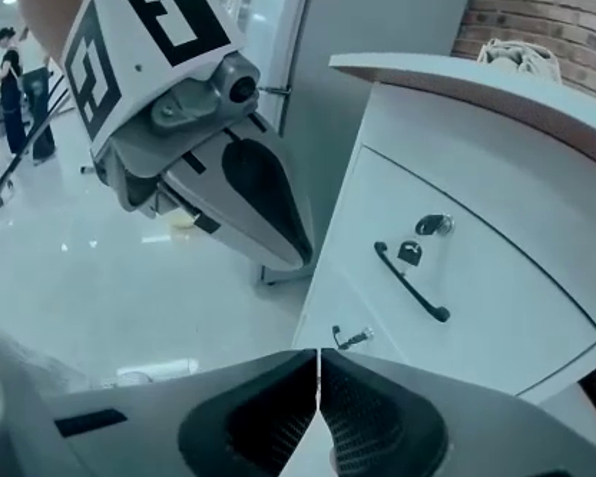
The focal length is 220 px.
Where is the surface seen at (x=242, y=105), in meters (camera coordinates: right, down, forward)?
(-0.035, -0.082, 0.122)

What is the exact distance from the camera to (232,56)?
98 millimetres

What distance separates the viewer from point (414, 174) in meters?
0.20

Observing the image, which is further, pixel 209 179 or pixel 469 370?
pixel 469 370

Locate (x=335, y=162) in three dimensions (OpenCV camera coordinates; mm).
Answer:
(107, -220, 603)

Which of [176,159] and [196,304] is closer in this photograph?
[176,159]

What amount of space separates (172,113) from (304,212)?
100mm

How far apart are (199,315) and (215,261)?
238mm

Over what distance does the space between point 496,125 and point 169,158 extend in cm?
21.2

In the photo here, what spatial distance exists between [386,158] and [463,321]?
19.0 cm

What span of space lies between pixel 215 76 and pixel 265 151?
5.8 centimetres

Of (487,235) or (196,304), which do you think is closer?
(487,235)

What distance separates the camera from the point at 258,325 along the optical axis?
2.319 ft

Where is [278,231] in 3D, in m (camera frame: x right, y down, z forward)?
(-0.012, -0.004, 0.132)

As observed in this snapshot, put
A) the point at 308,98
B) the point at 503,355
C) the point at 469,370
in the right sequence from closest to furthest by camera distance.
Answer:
the point at 503,355 → the point at 469,370 → the point at 308,98

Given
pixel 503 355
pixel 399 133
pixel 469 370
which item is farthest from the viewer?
pixel 399 133

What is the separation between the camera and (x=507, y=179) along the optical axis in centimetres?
11.3

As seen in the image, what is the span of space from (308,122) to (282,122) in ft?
0.22

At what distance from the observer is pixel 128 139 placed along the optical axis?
0.08 meters

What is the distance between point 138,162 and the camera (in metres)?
0.08

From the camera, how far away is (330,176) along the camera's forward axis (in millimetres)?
631

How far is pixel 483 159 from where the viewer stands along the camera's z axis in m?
0.13

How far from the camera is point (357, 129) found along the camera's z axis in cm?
55.7
